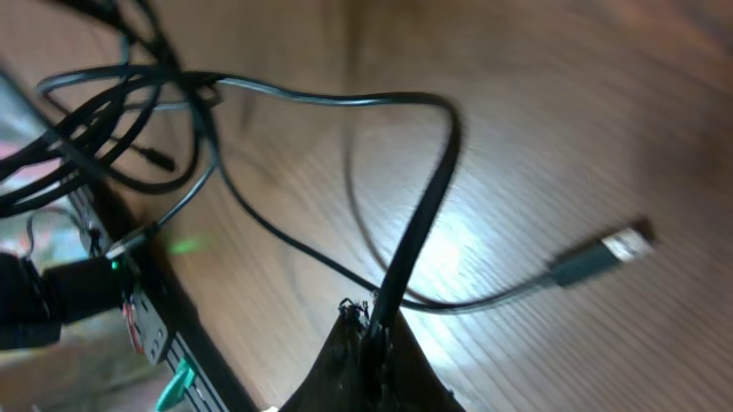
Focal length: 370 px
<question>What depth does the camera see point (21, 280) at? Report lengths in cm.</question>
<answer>Approx. 33.0 centimetres</answer>
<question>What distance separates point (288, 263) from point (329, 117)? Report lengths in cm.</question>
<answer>Approx. 11.7 centimetres</answer>
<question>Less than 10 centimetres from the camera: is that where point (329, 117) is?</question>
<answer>Nope</answer>
